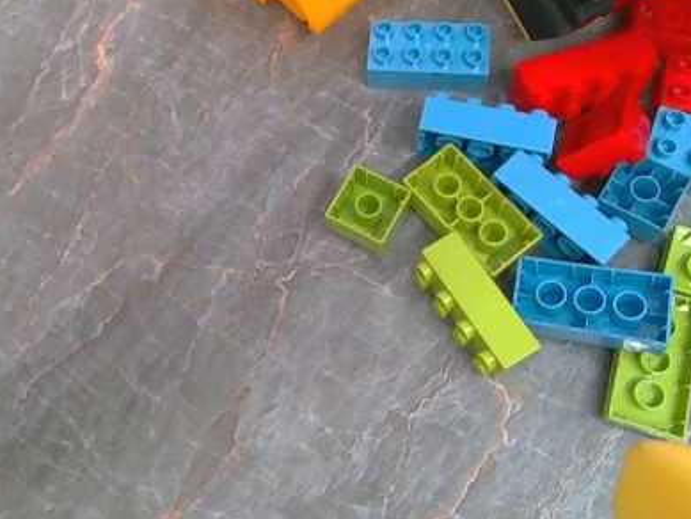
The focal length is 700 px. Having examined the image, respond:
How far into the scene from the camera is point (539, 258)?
13.70 inches

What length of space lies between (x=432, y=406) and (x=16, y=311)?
0.221 m

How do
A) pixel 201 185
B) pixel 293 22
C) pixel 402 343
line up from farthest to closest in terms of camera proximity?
pixel 293 22 > pixel 201 185 > pixel 402 343

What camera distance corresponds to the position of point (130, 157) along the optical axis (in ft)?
1.262

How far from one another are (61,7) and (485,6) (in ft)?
0.860

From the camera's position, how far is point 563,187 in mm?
338

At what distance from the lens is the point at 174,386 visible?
34.6 cm

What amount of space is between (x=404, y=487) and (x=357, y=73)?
220 mm

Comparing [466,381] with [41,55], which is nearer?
[466,381]

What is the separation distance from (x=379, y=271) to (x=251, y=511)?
13.0 cm

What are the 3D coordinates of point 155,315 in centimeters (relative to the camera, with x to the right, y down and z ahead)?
(-9.9, 2.9, 35.7)

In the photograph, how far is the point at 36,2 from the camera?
16.56 inches

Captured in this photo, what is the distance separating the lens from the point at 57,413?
0.343m

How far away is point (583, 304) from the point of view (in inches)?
12.87

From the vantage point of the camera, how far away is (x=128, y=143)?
388mm

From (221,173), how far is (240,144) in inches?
0.78

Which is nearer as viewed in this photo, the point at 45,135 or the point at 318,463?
the point at 318,463

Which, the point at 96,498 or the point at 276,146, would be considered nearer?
the point at 96,498

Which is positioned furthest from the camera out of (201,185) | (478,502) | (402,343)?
(201,185)

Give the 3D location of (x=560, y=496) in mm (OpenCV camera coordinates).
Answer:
(93, 104, 328)

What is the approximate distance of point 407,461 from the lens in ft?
1.095

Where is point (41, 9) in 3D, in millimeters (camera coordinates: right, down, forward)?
(-195, -160, 419)

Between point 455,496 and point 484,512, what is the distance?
0.53 inches
